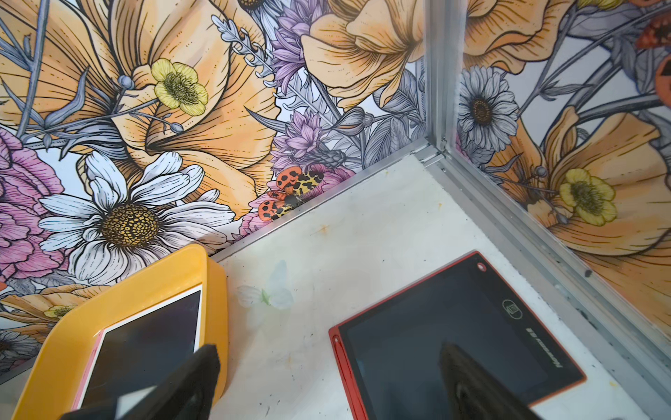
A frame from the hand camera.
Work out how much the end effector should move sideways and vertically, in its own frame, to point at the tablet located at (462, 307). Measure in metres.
right 0.164 m and down 0.134 m

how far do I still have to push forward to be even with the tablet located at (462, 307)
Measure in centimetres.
15.6 cm

